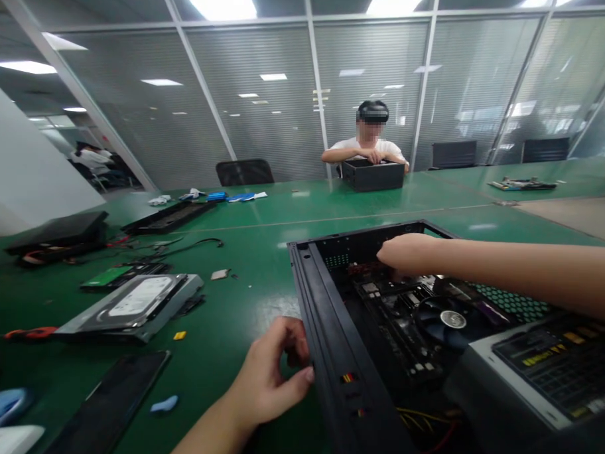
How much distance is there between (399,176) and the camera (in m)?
1.052

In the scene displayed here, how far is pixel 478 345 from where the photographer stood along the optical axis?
0.153m

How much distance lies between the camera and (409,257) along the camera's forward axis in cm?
25.5

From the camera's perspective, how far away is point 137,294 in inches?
18.28

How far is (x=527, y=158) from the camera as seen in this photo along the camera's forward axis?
6.044 feet

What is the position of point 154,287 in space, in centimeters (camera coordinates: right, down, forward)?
(-28.9, 16.2, 46.9)

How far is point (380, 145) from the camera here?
4.523 ft

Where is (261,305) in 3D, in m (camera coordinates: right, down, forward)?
(-0.081, 0.217, 0.447)

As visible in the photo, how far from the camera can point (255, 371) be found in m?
0.221

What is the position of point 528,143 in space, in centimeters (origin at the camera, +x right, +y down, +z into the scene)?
(225.6, -112.2, 172.6)

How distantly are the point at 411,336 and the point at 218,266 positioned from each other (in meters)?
0.509

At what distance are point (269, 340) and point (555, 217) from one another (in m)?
1.098

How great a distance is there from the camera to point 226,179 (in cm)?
235.5

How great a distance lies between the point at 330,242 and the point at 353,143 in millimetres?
1333

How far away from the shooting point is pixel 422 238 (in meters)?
0.257
